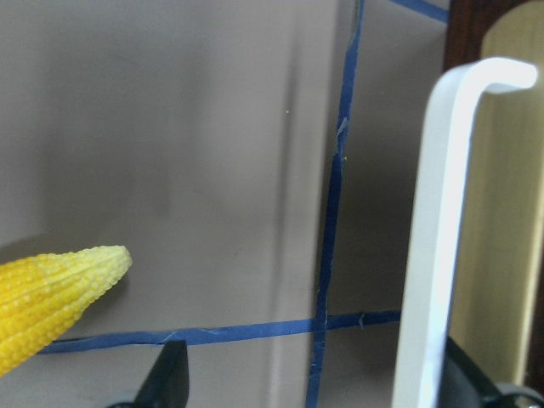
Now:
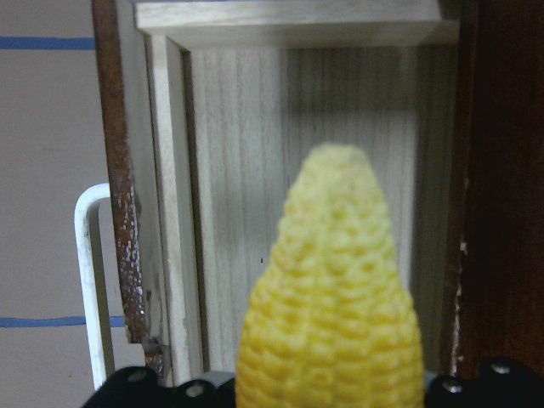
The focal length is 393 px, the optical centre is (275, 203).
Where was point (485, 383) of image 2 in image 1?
on the gripper
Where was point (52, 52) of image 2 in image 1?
out of view
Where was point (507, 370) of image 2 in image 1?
on the gripper
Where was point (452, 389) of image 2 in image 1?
on the gripper
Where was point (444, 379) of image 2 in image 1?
on the gripper
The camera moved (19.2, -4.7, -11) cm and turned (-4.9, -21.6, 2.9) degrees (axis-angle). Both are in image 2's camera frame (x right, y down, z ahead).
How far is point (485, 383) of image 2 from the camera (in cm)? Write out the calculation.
In image 1: it moves with the camera, so can't triangulate
Depth ≈ 11.2 cm
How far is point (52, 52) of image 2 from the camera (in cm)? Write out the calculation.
In image 1: out of view, so can't triangulate
Depth ≈ 32.7 cm
